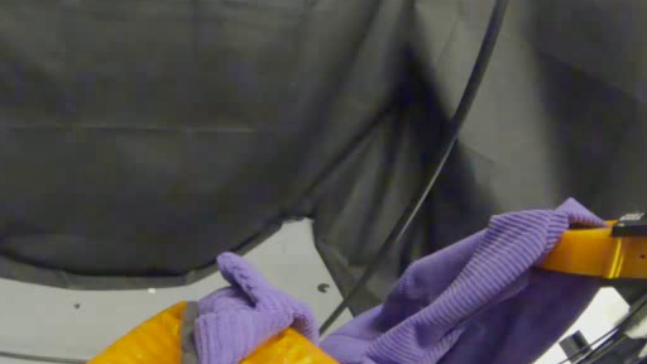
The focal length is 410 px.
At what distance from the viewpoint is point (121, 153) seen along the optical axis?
0.96 m

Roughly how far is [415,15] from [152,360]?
51.51 inches

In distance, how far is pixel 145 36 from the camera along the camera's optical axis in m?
0.82

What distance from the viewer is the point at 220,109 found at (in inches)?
40.88

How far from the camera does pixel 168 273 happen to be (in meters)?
1.32

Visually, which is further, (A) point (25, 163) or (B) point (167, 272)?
(B) point (167, 272)

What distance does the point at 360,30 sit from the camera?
1.19 metres

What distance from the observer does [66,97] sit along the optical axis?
798 mm

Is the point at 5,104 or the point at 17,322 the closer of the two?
the point at 5,104

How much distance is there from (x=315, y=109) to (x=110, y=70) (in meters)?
0.64

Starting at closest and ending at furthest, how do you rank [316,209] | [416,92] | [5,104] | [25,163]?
[5,104]
[25,163]
[416,92]
[316,209]

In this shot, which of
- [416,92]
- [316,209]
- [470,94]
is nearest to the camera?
[470,94]

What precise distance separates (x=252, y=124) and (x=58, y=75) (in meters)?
0.55

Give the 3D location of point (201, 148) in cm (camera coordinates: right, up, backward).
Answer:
(-33.6, 10.2, -107.6)

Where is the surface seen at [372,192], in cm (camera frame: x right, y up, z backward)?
(16.9, -4.6, -139.5)

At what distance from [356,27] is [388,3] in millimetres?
155

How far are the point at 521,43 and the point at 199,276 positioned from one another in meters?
1.25

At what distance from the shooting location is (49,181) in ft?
2.94

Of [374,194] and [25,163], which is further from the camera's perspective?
[374,194]

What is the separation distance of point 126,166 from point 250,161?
372mm

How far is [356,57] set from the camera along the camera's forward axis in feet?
4.10

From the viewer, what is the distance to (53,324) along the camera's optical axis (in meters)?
0.94

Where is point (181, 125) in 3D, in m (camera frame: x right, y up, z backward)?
(-0.372, 0.164, -1.001)
